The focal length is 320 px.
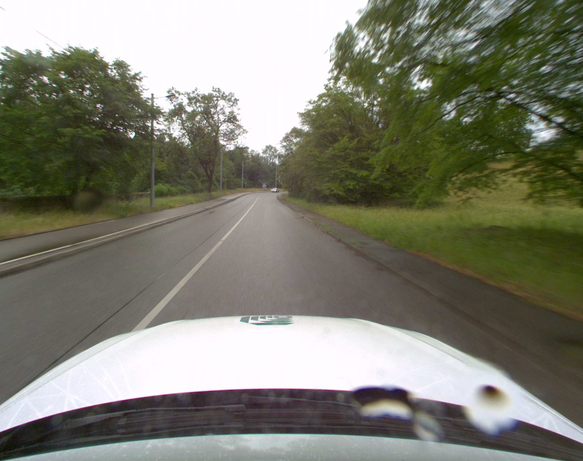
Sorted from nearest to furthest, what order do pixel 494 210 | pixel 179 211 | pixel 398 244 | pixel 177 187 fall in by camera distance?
1. pixel 398 244
2. pixel 494 210
3. pixel 179 211
4. pixel 177 187

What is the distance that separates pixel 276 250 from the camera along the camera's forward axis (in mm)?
8848

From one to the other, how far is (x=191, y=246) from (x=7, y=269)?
436cm

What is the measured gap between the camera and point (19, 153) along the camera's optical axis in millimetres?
14904

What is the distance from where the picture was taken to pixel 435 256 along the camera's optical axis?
7768mm

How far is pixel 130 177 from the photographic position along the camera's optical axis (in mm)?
23114

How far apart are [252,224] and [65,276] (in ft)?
33.7

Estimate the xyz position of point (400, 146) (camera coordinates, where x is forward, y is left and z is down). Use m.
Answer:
(10.31, -3.42, -2.64)

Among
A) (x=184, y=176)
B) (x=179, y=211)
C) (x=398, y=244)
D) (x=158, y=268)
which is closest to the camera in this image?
(x=158, y=268)

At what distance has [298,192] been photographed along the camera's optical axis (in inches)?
2271

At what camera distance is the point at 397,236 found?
10085 mm

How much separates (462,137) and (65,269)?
39.2 ft

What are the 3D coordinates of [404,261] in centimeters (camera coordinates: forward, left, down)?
(743, -246, 63)

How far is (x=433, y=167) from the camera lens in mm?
12933

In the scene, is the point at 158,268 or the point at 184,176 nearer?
the point at 158,268

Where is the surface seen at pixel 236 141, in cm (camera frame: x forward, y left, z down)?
(4849, 880, -1375)

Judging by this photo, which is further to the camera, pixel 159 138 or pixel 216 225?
pixel 159 138

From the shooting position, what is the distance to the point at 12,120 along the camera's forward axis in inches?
566

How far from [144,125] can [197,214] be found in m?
6.88

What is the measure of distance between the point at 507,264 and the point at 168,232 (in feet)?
35.2

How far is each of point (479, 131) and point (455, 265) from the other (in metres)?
5.49

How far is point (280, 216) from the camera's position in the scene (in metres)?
22.0

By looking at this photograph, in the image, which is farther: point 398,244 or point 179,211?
point 179,211
